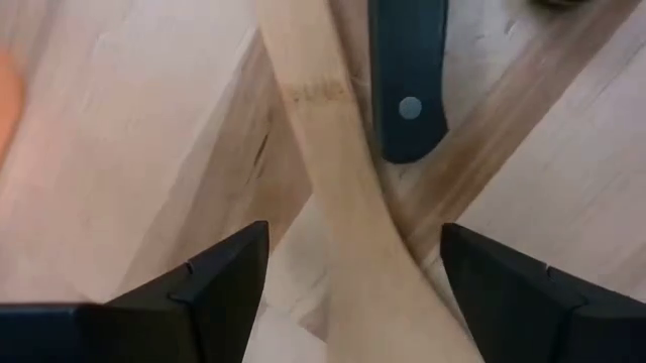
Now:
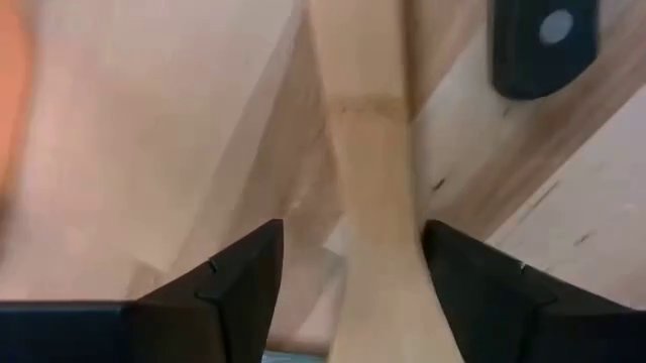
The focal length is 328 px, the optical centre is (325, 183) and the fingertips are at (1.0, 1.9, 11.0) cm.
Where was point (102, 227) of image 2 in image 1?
[51, 255]
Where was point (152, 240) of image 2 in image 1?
[95, 269]
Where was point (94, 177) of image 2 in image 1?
[52, 208]
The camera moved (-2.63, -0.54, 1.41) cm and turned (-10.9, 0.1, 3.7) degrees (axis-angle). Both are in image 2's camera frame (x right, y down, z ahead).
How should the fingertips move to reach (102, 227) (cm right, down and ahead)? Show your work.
Same point in image 1: (51, 255)
Lens distortion: small
Without the rotation = (51, 255) rotated by (10.9, -0.1, -3.7) degrees = (61, 209)
Parallax in x = 61 - 102 = -41 px
Pixels from centre = 61 - 325 = -264 px
Depth = (focal length * move right - pixels from centre * move ahead) / parallax = (328 * (-2.63) - (-264) * 1.41) / (-41) = (-862.64 - (-372.24)) / (-41) = -490.4 / (-41) = 12.0 cm
Right of the camera = (x - centre x) * depth / focal length = (102 - 325) * 12.0 / 328 = -8.2 cm
Down from the camera = (y - centre y) * depth / focal length = (227 - 183) * 12.0 / 328 = 1.6 cm
Offset = (right, down, depth) - fingertips = (-8.2, 1.6, 12.0) - (1.0, 1.9, 11.0) = (-9.2, -0.3, 1.0) cm
Between the fingers? no
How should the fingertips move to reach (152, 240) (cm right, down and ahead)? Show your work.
Same point in image 1: (95, 269)
Lens distortion: small
Without the rotation = (95, 269) rotated by (10.9, -0.1, -3.7) degrees = (106, 219)
Parallax in x = 106 - 152 = -46 px
Pixels from centre = 106 - 325 = -219 px
Depth = (focal length * move right - pixels from centre * move ahead) / parallax = (328 * (-2.63) - (-219) * 1.41) / (-46) = (-862.64 - (-308.79)) / (-46) = -553.85 / (-46) = 12.0 cm
Right of the camera = (x - centre x) * depth / focal length = (152 - 325) * 12.0 / 328 = -6.3 cm
Down from the camera = (y - centre y) * depth / focal length = (240 - 183) * 12.0 / 328 = 2.1 cm
Offset = (right, down, depth) - fingertips = (-6.3, 2.1, 12.0) - (1.0, 1.9, 11.0) = (-7.3, 0.2, 1.0) cm
Between the fingers? no
